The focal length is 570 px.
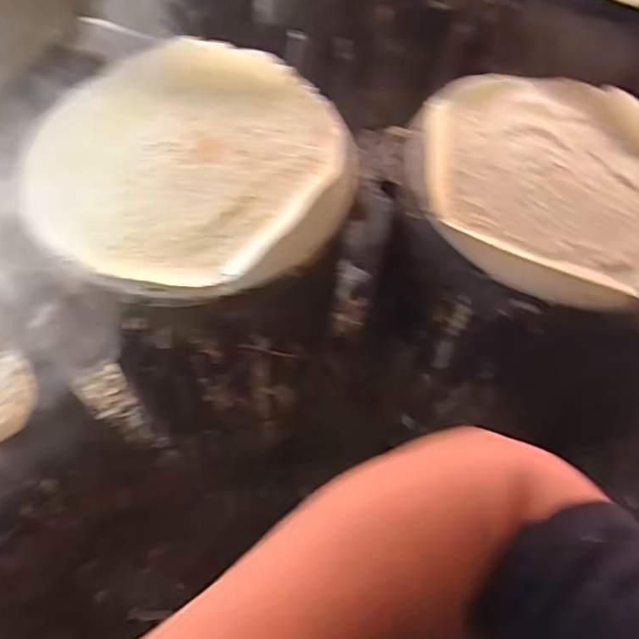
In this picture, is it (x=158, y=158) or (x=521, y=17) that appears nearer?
(x=158, y=158)

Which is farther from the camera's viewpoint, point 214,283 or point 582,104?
point 582,104

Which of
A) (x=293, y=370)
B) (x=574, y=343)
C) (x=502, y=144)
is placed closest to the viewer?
(x=502, y=144)

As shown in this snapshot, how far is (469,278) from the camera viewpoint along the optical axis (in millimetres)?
649

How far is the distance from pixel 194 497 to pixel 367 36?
3.293 ft

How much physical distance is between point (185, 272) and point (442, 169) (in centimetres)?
32.3

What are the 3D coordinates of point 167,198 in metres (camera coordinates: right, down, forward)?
(-0.169, -0.135, 0.632)

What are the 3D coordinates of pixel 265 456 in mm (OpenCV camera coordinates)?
(-97, 250, 1069)

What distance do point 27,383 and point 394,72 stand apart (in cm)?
107.0

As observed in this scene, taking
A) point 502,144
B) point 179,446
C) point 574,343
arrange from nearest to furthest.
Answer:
point 502,144
point 574,343
point 179,446

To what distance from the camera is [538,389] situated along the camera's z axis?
3.522 ft

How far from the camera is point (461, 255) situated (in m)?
0.641

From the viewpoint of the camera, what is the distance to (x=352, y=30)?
3.888ft

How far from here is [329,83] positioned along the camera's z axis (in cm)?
126.6

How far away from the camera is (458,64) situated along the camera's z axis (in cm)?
121.0

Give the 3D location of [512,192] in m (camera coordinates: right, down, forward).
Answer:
(0.233, -0.154, 0.667)

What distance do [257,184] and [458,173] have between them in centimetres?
24.1

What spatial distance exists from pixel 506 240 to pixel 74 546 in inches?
26.55

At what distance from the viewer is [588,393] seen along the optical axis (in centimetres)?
96.4

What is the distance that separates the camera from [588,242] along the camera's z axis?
0.653 metres

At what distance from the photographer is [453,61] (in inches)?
47.68

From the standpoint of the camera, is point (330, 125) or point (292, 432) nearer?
point (330, 125)

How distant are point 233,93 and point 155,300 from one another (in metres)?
0.295
